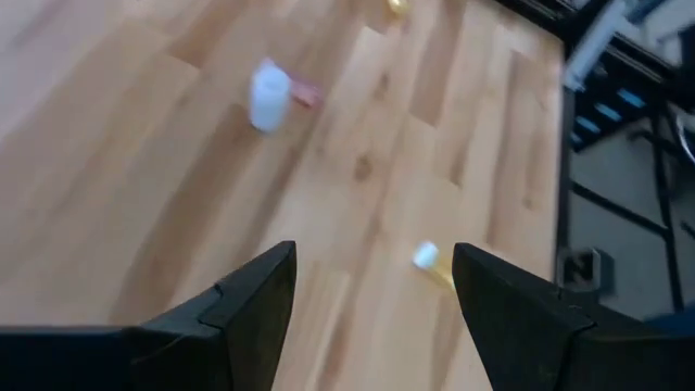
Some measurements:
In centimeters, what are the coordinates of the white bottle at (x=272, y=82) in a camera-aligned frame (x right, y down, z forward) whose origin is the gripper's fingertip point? -7.8, -12.0, 19.6
